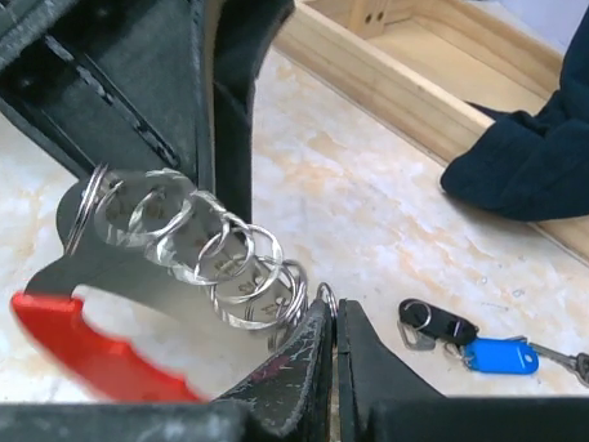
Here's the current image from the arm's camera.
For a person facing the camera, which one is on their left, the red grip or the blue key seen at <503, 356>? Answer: the blue key
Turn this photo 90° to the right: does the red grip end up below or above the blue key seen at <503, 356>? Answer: above
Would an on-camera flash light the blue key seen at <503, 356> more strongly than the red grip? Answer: no
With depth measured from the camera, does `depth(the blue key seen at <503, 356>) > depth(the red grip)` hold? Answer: yes
